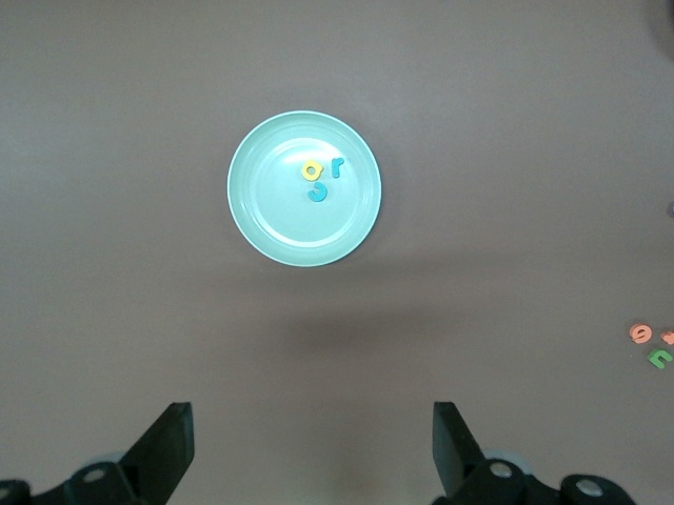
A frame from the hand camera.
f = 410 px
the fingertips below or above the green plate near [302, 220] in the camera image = below
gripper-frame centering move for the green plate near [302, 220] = left: 2 inches / up: 3 inches
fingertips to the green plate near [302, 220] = 16 inches
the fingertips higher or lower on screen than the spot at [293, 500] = higher
